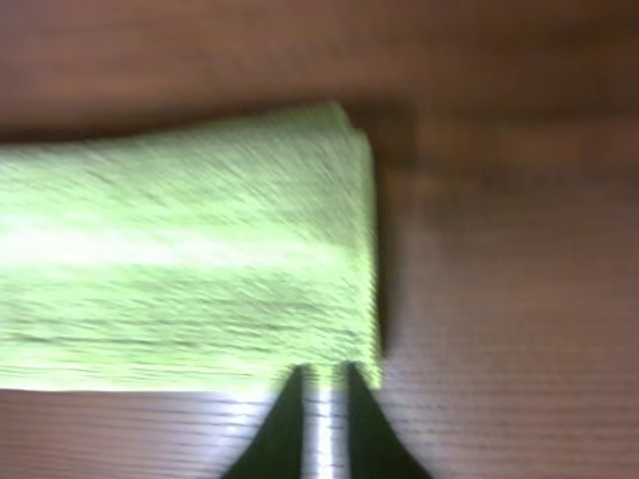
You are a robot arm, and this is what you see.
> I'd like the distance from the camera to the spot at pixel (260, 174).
~6.8 in.
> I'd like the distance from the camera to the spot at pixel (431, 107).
~6.3 in.
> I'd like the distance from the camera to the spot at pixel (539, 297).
~6.2 in.
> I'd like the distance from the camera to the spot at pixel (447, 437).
~6.7 in.
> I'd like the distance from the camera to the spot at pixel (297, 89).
~6.6 in.
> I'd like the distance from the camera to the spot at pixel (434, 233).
~6.4 in.
